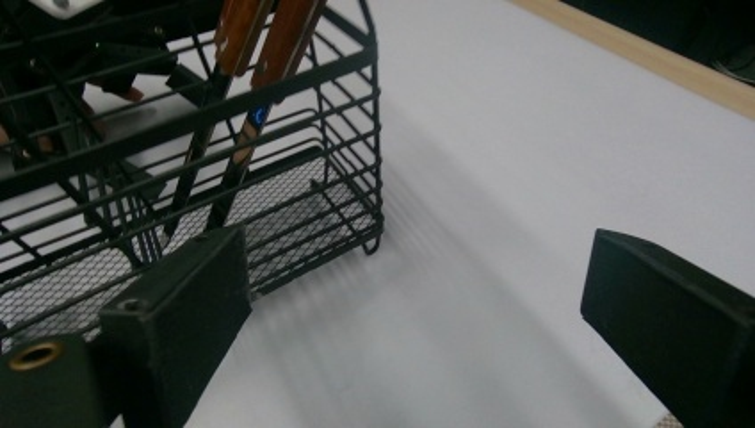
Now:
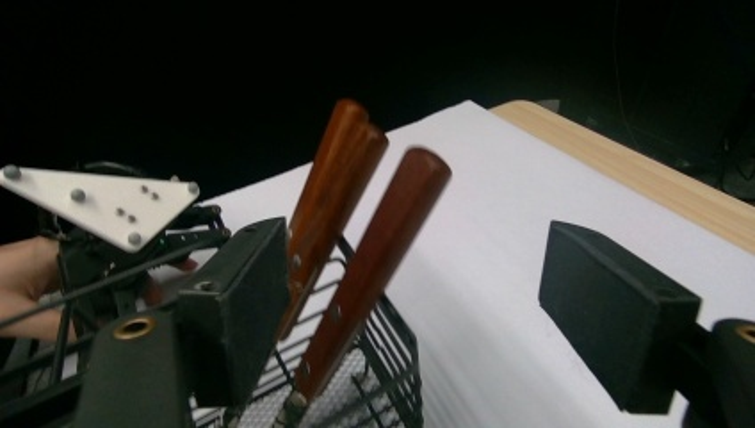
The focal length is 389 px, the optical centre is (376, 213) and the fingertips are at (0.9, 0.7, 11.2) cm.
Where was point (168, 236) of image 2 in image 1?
[103, 43]
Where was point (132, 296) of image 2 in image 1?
[71, 106]
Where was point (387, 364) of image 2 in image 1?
[347, 163]
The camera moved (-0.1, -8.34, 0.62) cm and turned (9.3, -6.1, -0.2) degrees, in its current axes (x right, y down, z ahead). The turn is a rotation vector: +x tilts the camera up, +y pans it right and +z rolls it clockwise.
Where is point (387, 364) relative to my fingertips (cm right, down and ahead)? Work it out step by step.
Same point in image 1: (347, 163)
Lens distortion: small
Without the rotation = (347, 163) rotated by (-9.3, 6.1, 0.2) degrees = (389, 226)
Parallax in y = 226 - 364 = -138 px
Pixels from centre = 226 - 213 = 13 px
Depth = (focal length * move down - pixels from centre * move ahead) / parallax = (389 * (-8.34) - 13 * 0.62) / (-138) = (-3244.26 - 8.06) / (-138) = -3252.32 / (-138) = 23.6 cm
Right of the camera = (x - centre x) * depth / focal length = (387 - 376) * 23.6 / 389 = 0.7 cm
Down from the camera = (y - centre y) * depth / focal length = (364 - 213) * 23.6 / 389 = 9.2 cm
From the fingertips = (right, down, depth) - fingertips = (0.7, 9.2, 23.6) - (0.9, 0.7, 11.2) = (-0.2, 8.5, 12.4) cm
Between the fingers? no
